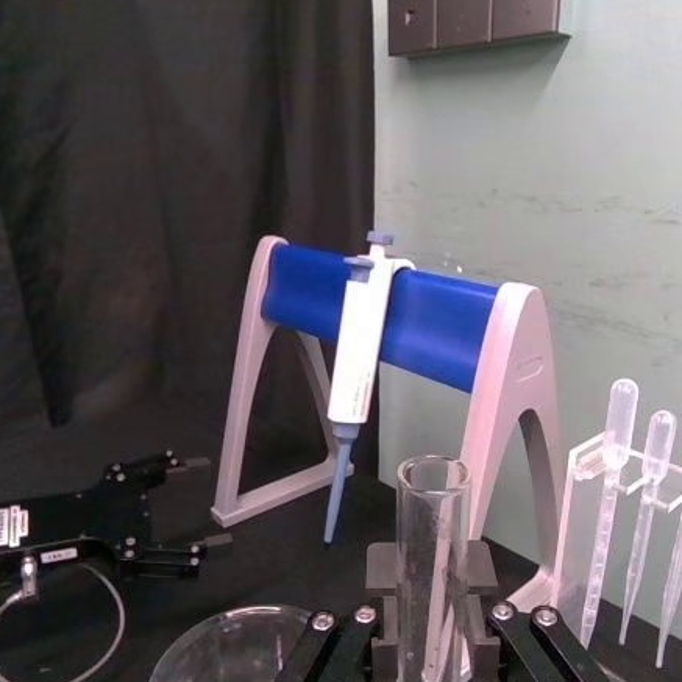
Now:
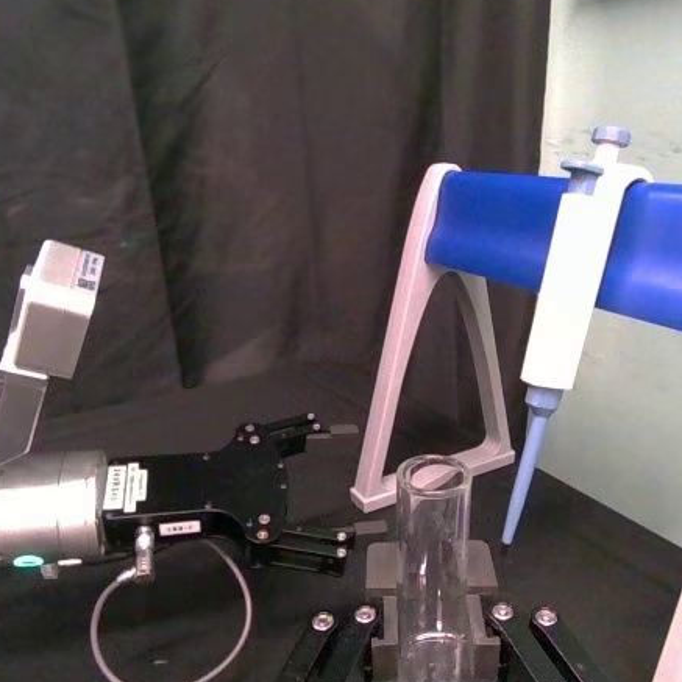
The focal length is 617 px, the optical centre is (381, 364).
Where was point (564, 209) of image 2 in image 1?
[348, 293]
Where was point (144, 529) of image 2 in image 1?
[27, 559]
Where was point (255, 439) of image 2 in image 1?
[121, 476]
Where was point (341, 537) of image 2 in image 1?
[194, 550]
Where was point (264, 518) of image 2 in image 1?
[130, 541]
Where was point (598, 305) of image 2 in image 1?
[381, 359]
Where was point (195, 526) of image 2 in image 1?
[72, 553]
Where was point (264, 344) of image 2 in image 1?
[130, 379]
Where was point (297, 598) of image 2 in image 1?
[164, 603]
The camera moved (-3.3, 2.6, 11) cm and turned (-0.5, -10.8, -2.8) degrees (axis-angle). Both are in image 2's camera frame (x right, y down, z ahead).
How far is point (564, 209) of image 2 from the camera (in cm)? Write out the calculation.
Same point in image 1: (348, 293)
Lens distortion: small
With the camera's turn undone = (348, 293) rotated by (0.5, 10.8, 2.8) degrees = (469, 288)
Disparity in x = 469 - 564 = -95 px
Pixels from centre = 469 - 381 = 88 px
Depth = (focal length * move right - pixels from centre * move ahead) / disparity = (617 * (-3.3) - 88 * 11) / (-95) = (-2036.1 - 968) / (-95) = -3004.1 / (-95) = 31.6 cm
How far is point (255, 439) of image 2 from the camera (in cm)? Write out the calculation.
Same point in image 1: (121, 476)
Lens distortion: small
With the camera's turn undone = (121, 476) rotated by (0.5, 10.8, 2.8) degrees = (245, 455)
Disparity in y = 455 - 439 = 16 px
Pixels from centre = 455 - 364 = 91 px
Depth = (focal length * move down - pixels from centre * move ahead) / disparity = (617 * 2.6 - 91 * 11) / 16 = (1604.2 - 1001) / 16 = 603.2 / 16 = 37.7 cm
